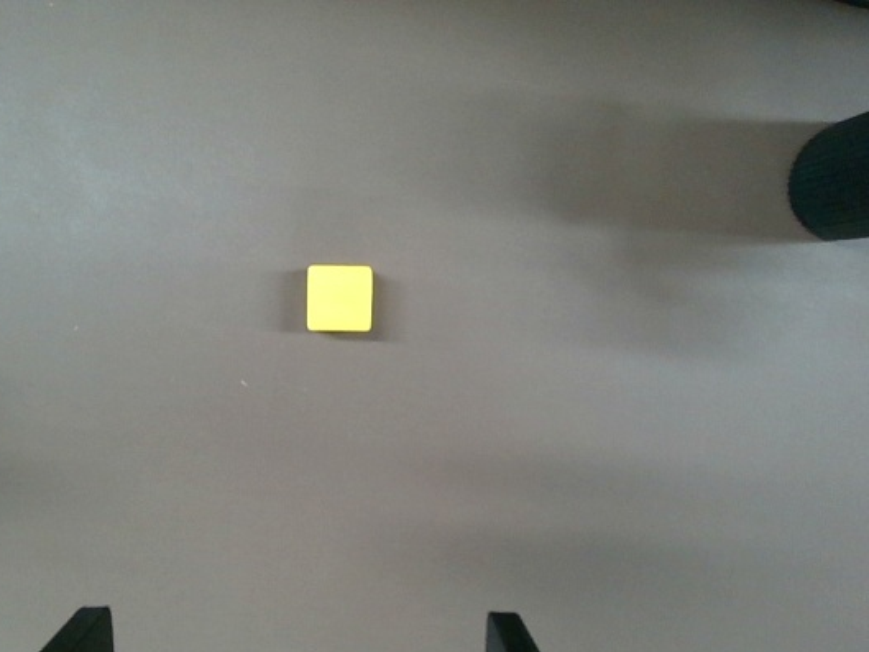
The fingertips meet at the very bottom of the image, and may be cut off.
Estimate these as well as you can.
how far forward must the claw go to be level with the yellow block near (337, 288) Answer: around 0.341 m
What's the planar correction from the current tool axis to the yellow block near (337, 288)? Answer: right 0.006 m / up 0.105 m
